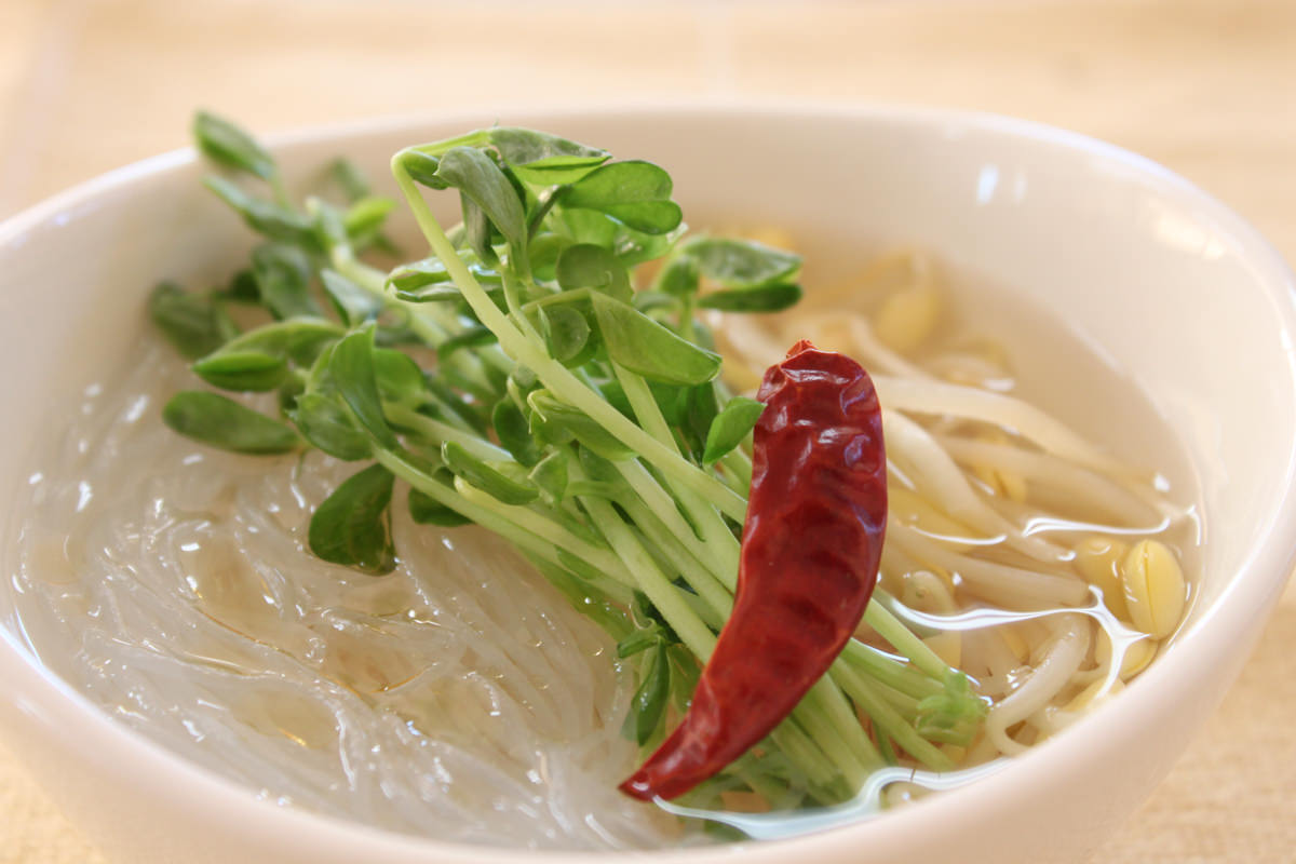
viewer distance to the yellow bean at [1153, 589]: 20.7 centimeters
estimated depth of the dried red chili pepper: 17.9 centimeters
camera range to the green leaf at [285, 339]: 23.2 centimeters
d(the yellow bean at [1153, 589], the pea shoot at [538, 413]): 7.4 centimeters
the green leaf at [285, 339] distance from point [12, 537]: 4.2 centimeters
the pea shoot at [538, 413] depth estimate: 18.8 centimeters
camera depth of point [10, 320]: 22.3 centimeters
